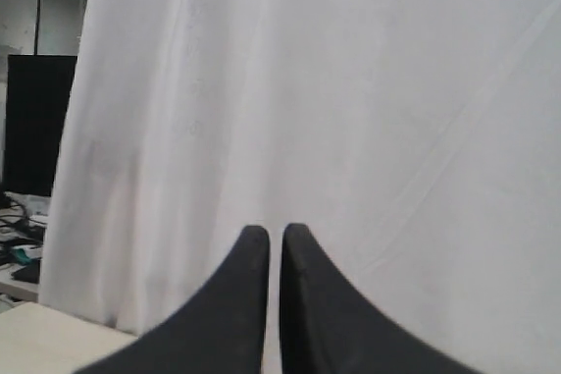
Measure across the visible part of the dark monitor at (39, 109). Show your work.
Real size: about 36.7 cm
Edges: (35, 194), (42, 55)
Size in pixels = sqrt((42 - 35)^2 + (194 - 55)^2) = 139 px
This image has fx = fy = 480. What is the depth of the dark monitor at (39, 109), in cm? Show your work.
Distance from the camera = focal length * real size / size in pixels = 480 * 36.7 / 139 = 126.7 cm
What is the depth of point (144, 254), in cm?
89.7
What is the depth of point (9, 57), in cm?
130.4
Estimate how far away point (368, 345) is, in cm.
6.6
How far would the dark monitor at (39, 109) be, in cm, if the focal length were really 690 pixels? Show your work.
Distance from the camera = focal length * real size / size in pixels = 690 * 36.7 / 139 = 182.2 cm
